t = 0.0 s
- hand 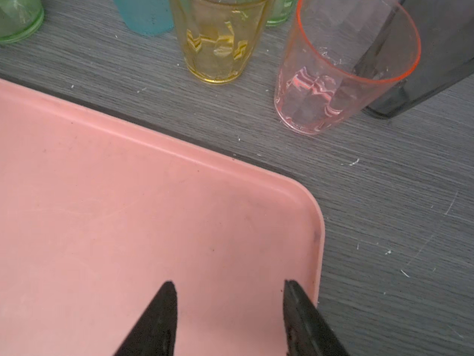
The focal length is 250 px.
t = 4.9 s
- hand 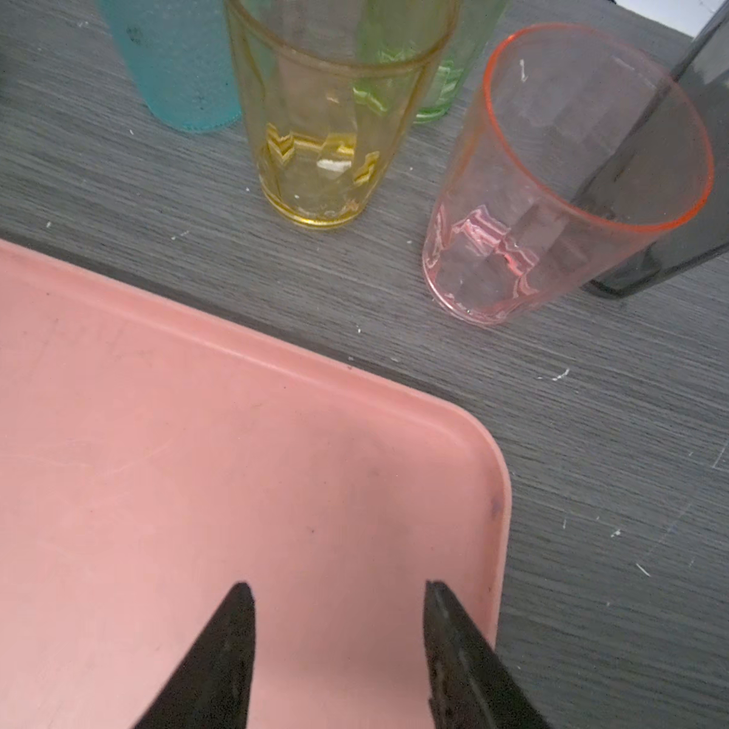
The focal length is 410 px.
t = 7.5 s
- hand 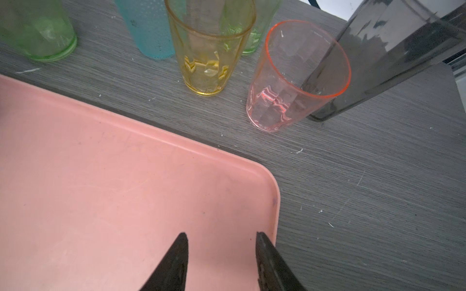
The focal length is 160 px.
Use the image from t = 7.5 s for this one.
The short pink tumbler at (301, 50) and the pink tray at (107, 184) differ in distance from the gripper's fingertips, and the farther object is the short pink tumbler.
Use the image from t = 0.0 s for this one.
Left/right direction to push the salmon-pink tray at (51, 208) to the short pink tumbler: right.
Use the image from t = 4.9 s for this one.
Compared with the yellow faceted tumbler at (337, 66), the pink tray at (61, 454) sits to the left in the photo.
